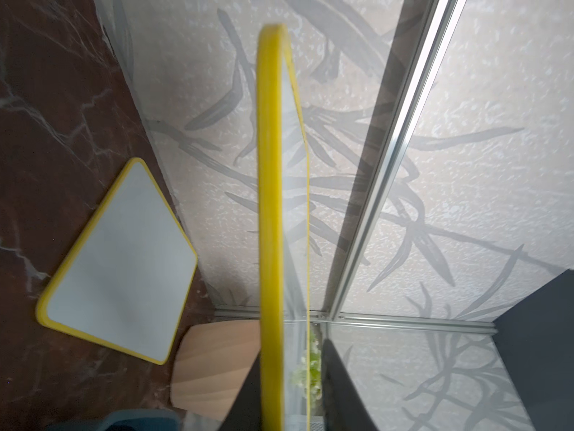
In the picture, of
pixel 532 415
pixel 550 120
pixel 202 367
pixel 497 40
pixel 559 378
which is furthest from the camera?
pixel 532 415

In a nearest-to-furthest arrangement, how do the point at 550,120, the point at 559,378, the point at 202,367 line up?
the point at 550,120, the point at 202,367, the point at 559,378

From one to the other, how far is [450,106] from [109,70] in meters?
0.461

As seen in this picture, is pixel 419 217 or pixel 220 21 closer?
pixel 220 21

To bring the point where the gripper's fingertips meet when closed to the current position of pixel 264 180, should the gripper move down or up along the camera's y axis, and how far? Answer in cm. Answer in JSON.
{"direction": "up", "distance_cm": 5.7}

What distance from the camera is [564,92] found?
32.9cm

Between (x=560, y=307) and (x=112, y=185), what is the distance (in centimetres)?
103.7

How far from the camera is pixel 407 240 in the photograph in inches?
21.94

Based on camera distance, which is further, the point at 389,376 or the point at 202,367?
the point at 389,376

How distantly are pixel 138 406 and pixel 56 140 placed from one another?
1.275 feet

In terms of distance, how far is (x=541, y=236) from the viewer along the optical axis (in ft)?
1.705

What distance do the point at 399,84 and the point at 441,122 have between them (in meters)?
0.096

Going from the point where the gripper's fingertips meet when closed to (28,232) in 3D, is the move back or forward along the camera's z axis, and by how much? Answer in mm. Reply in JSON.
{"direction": "forward", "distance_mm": 124}

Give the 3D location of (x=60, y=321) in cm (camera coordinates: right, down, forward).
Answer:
(-22.5, 9.8, 25.1)

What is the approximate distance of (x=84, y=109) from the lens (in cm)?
26.6

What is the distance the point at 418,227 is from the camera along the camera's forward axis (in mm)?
528

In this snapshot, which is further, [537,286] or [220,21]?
[537,286]

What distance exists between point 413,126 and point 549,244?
1.677 feet

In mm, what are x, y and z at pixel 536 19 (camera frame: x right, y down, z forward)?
(304, -223, 278)

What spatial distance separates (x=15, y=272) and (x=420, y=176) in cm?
53.9

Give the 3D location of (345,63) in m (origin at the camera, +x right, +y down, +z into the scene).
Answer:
(0.080, -0.194, 0.326)

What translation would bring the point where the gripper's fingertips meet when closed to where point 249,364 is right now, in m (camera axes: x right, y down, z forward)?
(-0.078, 0.226, 0.389)

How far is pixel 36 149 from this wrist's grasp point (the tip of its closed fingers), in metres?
0.276

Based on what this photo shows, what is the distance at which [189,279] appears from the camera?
554 millimetres

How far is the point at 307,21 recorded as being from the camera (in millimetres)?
300

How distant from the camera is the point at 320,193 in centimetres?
48.3

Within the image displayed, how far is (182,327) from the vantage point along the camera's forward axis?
54.8 centimetres
